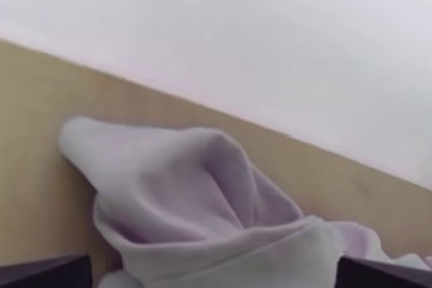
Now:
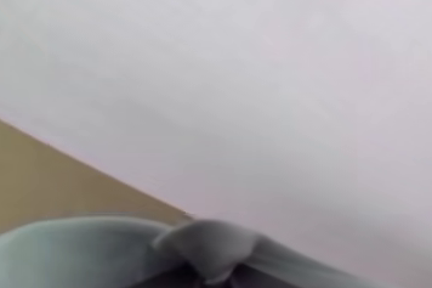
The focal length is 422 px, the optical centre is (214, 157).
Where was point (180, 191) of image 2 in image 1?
[36, 17]
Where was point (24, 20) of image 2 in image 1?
out of view
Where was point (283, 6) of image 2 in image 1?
out of view
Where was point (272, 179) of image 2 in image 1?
out of view
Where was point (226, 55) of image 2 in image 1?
out of view
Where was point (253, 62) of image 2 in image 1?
out of view
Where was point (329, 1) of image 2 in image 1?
out of view
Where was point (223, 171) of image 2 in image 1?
out of view
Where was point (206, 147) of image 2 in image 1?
out of view
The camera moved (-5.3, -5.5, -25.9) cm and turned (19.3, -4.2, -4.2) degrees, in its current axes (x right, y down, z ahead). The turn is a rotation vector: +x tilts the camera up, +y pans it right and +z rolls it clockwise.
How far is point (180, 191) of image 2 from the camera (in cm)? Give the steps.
Same point in image 1: (36, 17)
Lens distortion: too large to triangulate
Estimated depth ≈ 54.5 cm
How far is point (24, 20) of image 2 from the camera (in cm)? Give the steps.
Same point in image 1: out of view, so can't triangulate
Estimated depth ≈ 38.0 cm
